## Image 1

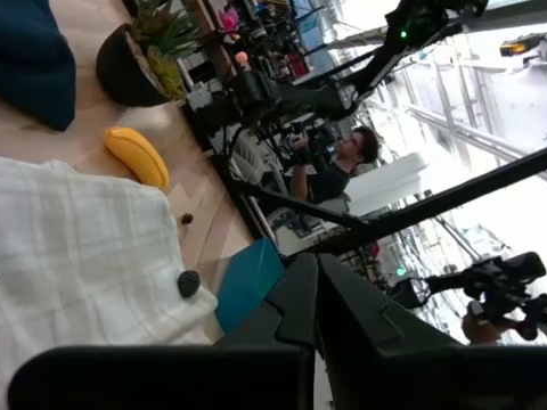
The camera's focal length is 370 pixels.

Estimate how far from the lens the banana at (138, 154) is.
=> 41.8 cm from the camera.
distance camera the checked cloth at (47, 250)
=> I'd say 23.3 cm.
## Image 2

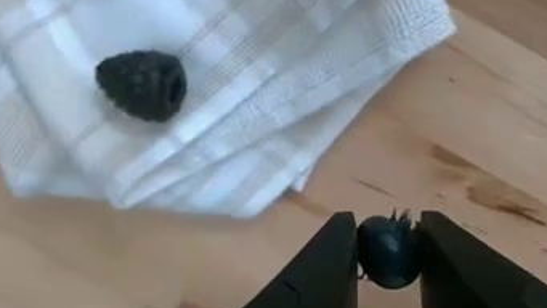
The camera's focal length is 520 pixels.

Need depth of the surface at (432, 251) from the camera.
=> Close to 8.7 cm.
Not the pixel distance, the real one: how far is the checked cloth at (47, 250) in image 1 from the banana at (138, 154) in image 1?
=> Straight line: 20.4 cm.
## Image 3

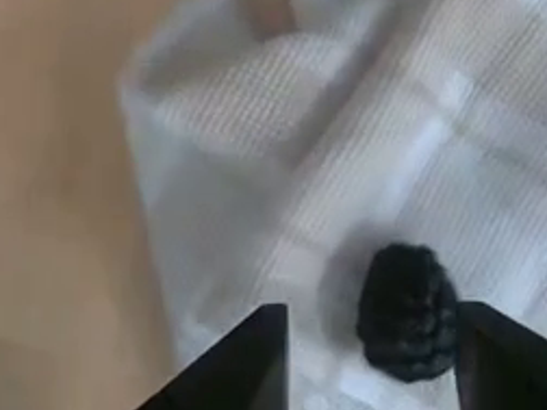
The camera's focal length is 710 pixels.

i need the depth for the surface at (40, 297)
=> 18.7 cm from the camera.
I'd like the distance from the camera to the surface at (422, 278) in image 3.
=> 14.5 cm from the camera.
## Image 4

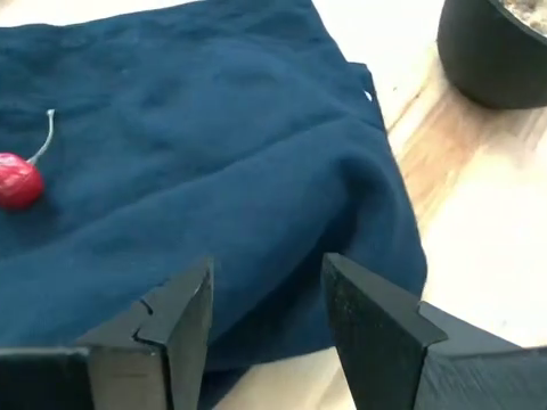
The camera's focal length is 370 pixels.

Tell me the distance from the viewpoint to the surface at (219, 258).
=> Looks like 13.0 cm.
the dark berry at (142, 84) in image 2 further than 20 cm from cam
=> No
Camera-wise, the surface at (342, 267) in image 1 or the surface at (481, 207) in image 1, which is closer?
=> The surface at (342, 267) in image 1 is closer.
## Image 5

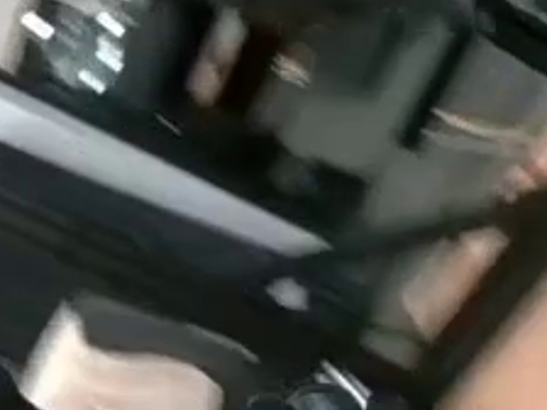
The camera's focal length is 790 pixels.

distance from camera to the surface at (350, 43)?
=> I'd say 121.3 cm.
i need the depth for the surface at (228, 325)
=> That's 64.7 cm.
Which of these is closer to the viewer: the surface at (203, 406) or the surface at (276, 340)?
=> The surface at (276, 340) is the nearer one.
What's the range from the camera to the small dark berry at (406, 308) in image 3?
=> Maybe 14.2 cm.
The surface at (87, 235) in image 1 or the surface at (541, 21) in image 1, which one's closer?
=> Looks like the surface at (87, 235) in image 1.
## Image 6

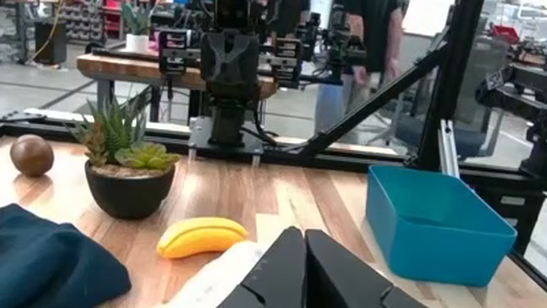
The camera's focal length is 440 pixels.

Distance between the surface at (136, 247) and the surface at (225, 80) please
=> I'd say 26.2 cm.
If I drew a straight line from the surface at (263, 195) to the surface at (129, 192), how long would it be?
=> My estimate is 21.3 cm.
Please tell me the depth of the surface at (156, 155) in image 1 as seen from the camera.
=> Around 43.7 cm.
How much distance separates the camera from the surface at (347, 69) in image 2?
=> Somewhere near 16.3 cm.
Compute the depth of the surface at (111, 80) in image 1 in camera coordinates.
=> Approximately 45.7 cm.
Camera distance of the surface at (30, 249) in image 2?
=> Roughly 25.5 cm from the viewpoint.
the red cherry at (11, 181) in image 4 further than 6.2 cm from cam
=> Yes
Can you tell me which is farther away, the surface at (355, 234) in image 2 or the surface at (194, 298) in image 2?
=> The surface at (194, 298) in image 2 lies farther out.
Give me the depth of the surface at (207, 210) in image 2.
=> I'd say 20.1 cm.
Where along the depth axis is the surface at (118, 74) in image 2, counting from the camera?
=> The surface at (118, 74) in image 2 sits about 16.4 cm away.
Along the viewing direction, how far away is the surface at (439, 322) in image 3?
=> About 14.3 cm from the camera.
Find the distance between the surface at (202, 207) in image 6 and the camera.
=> Roughly 58.2 cm from the viewpoint.
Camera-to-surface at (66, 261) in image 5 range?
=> I'd say 60.3 cm.
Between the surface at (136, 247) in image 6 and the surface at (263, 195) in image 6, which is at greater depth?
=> The surface at (263, 195) in image 6, it's more distant.
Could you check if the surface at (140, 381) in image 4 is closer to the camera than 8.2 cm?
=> Yes
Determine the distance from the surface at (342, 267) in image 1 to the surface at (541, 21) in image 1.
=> I'd say 277.0 cm.
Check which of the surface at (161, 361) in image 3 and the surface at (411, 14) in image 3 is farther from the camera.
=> Farther: the surface at (161, 361) in image 3
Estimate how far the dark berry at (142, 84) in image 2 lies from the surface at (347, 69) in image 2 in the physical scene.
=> It comes to 6.3 cm.
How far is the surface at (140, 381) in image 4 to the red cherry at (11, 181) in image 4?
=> About 13.5 cm.
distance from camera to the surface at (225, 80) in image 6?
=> 61.5 cm, roughly.
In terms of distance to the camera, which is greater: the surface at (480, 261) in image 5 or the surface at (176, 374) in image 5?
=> The surface at (176, 374) in image 5 is deeper.
